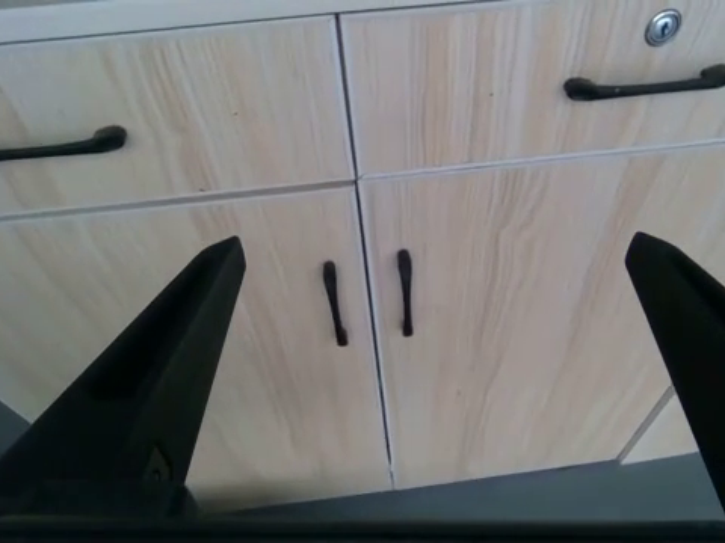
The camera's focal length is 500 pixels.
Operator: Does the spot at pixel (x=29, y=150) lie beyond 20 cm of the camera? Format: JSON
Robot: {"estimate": true}
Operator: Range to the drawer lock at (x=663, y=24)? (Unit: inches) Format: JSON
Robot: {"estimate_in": 14.0}
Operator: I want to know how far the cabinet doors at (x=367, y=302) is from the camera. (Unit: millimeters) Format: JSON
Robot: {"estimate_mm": 591}
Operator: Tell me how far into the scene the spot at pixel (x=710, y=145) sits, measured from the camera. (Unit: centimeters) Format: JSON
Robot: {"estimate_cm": 43.5}
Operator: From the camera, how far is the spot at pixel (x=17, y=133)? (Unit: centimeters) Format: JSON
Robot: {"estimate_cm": 37.1}
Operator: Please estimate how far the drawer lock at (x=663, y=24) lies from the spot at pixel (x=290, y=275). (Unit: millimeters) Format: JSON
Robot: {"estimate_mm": 401}
